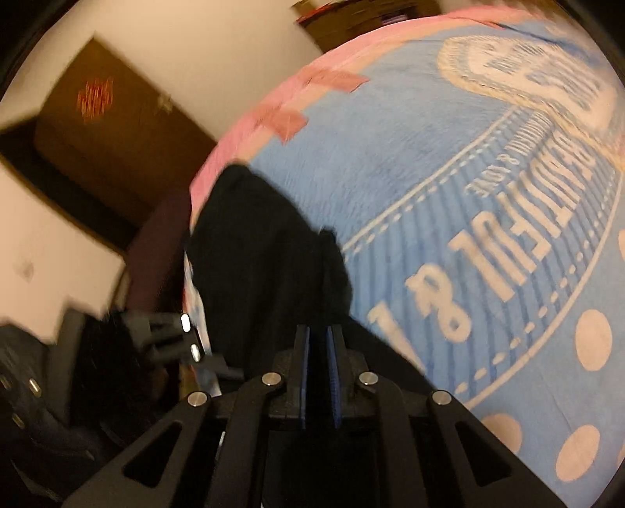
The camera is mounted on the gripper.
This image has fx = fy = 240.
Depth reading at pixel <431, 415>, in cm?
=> 6
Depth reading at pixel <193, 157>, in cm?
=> 177
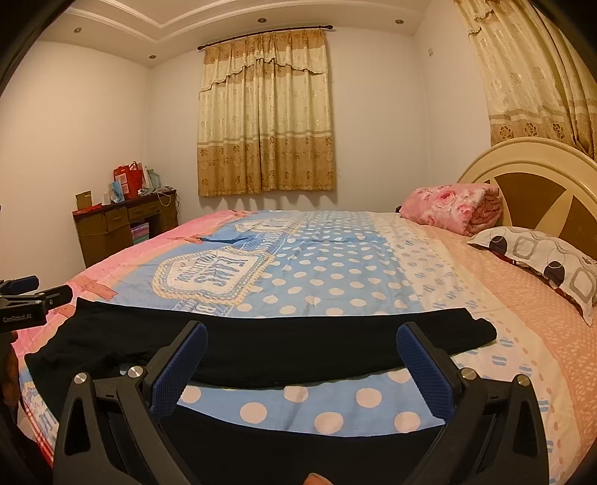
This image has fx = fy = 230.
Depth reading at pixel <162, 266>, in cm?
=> 64
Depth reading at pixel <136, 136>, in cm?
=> 230
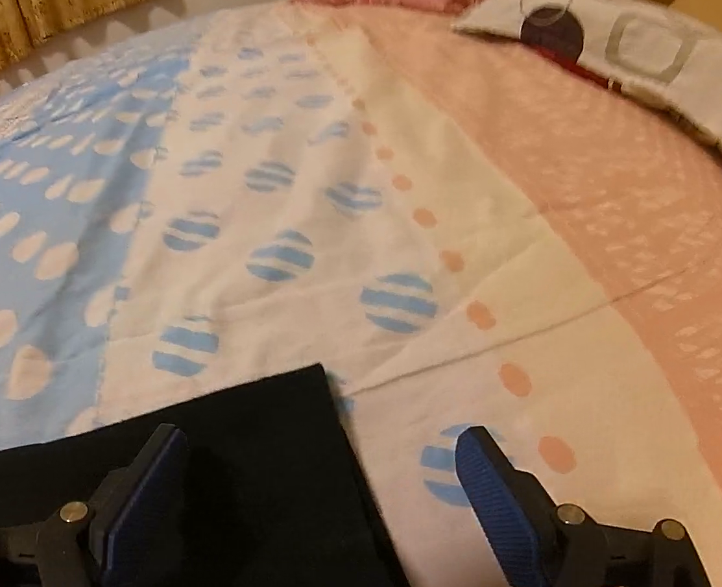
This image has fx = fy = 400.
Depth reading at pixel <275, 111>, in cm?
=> 30
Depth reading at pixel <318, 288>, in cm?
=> 17
